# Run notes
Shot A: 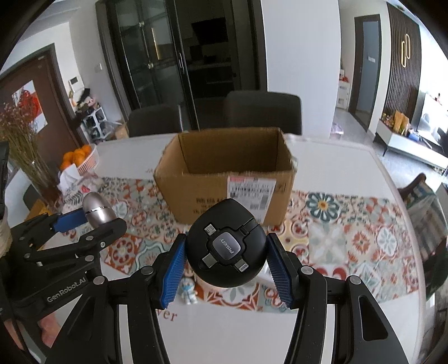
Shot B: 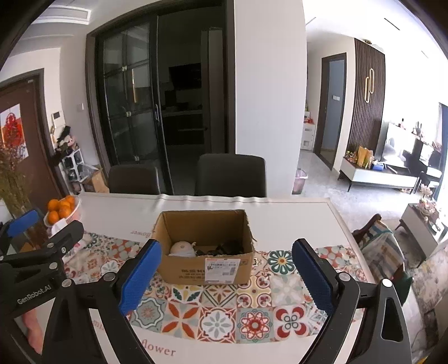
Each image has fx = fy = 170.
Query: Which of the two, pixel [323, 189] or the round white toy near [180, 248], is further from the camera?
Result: pixel [323, 189]
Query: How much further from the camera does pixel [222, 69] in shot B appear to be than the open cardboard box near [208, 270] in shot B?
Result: 88.2 cm
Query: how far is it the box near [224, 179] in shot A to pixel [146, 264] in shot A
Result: 25.5 cm
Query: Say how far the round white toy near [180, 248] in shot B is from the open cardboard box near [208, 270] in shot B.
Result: 14.1 cm
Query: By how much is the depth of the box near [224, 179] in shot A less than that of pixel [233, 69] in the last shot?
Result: 86.4 cm
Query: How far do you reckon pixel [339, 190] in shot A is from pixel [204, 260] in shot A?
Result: 44.2 cm
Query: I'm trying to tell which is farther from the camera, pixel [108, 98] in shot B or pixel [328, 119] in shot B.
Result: pixel [328, 119] in shot B
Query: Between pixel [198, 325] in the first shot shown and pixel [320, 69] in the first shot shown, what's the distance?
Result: 158.2 cm
